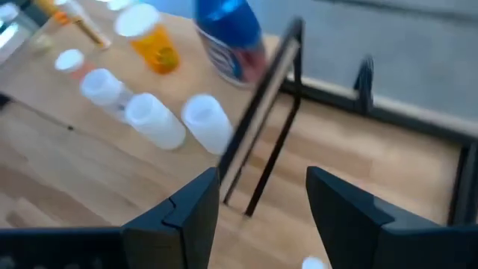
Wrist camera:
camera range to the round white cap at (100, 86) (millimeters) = 227
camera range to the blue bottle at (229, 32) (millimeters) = 195
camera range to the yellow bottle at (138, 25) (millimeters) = 243
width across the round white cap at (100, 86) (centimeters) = 3.7
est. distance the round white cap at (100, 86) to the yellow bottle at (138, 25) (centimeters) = 7.3
